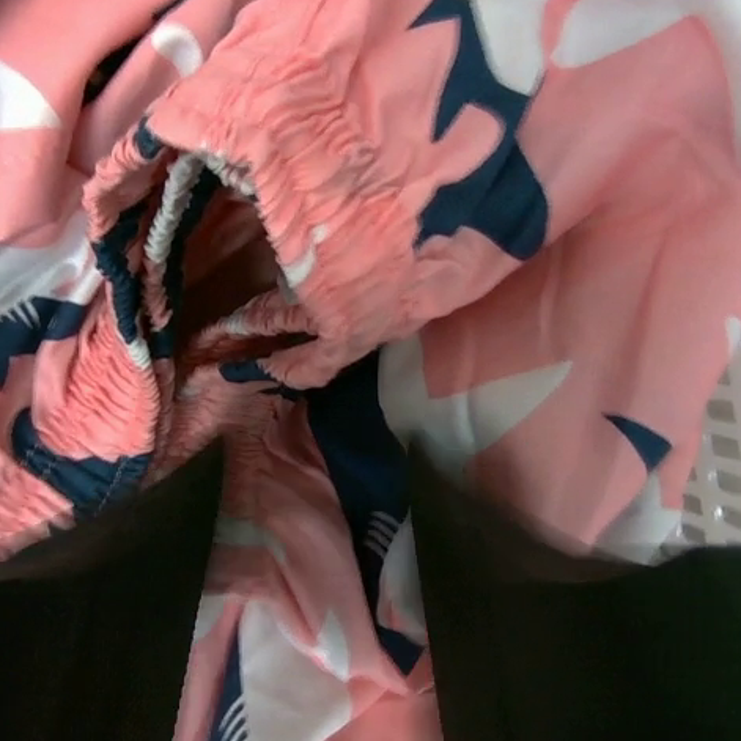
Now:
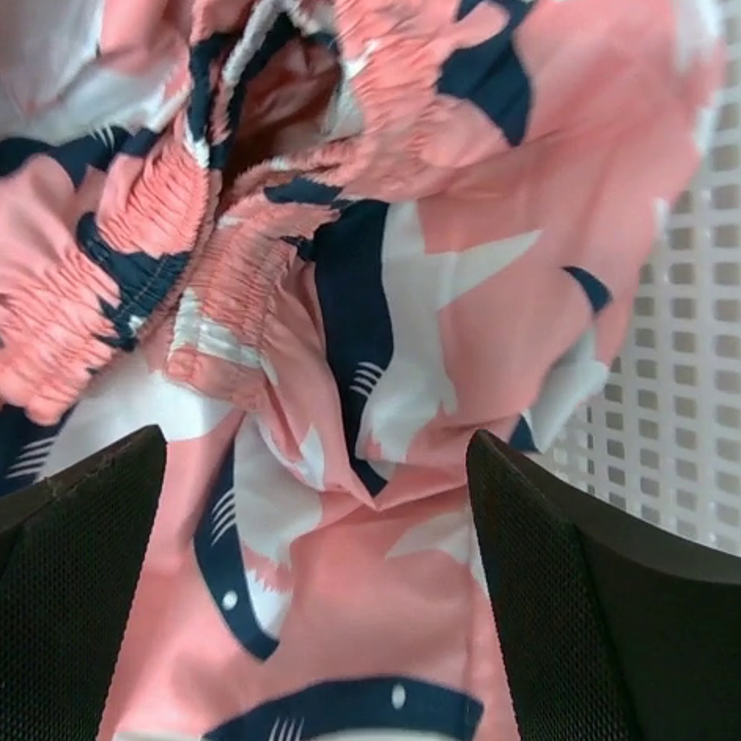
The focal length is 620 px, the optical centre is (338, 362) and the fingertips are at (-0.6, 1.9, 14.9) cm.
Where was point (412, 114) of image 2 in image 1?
[392, 293]
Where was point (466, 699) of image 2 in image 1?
out of view
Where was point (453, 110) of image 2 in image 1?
[446, 252]
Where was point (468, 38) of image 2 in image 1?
[453, 171]
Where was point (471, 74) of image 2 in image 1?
[465, 203]
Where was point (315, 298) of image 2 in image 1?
[314, 445]
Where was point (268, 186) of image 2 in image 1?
[225, 362]
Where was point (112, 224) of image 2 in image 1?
[52, 420]
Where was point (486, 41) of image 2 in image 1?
[479, 167]
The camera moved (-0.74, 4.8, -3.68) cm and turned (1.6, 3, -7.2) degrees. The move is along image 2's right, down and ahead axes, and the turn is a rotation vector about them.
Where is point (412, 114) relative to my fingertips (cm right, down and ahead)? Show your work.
Same point in image 1: (392, 293)
Lens distortion: small
Corrected for the turn = (392, 293) rotated by (-1.6, -3, 7.2) degrees = (366, 316)
Shift in y = 316 - 114 = 202 px
Pixels from centre = 316 - 362 = -46 px
Depth = (focal length × move down - pixels from centre × move ahead) / shift = (620 × 4.8 - (-46) × (-3.68)) / 202 = (2976 - 169.28) / 202 = 2806.72 / 202 = 13.9 cm
Right of the camera = (x - centre x) × depth / focal length = (412 - 338) × 13.9 / 620 = 1.7 cm
Down from the camera = (y - centre y) × depth / focal length = (114 - 362) × 13.9 / 620 = -5.6 cm
Offset = (right, down, depth) - fingertips = (1.7, -5.6, 13.9) - (-0.6, 1.9, 14.9) = (2.3, -7.5, -1.0) cm
If I closed now, would that point be between the fingertips? no
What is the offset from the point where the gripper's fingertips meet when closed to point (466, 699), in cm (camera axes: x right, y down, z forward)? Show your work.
Same point in image 1: out of view, so can't triangulate
Estimated depth ≈ 16.9 cm
Right of the camera = (x - centre x) × depth / focal length = (466 - 338) × 16.9 / 620 = 3.5 cm
Down from the camera = (y - centre y) × depth / focal length = (699 - 362) × 16.9 / 620 = 9.2 cm
Offset = (right, down, depth) - fingertips = (3.5, 9.2, 16.9) - (-0.6, 1.9, 14.9) = (4.1, 7.3, 2.0) cm
If I closed now, would that point be between the fingertips? no
